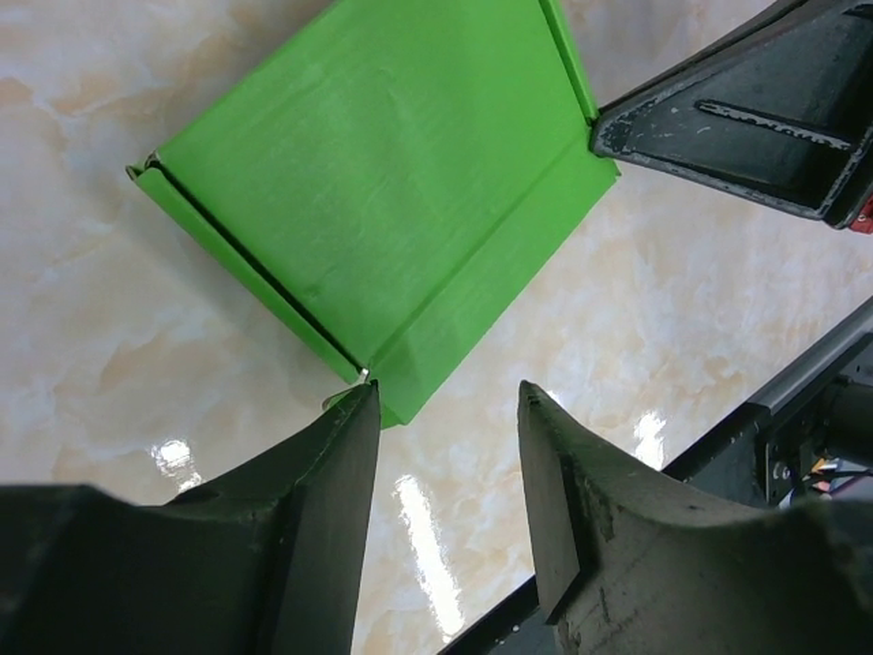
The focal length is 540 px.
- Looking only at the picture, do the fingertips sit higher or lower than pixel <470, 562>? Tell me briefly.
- The fingertips are higher in the picture.
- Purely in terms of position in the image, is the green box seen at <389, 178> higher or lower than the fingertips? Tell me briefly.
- The green box seen at <389, 178> is higher in the image.
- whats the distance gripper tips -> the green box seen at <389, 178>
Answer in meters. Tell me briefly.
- The green box seen at <389, 178> lies roughly 0.063m from the fingertips.
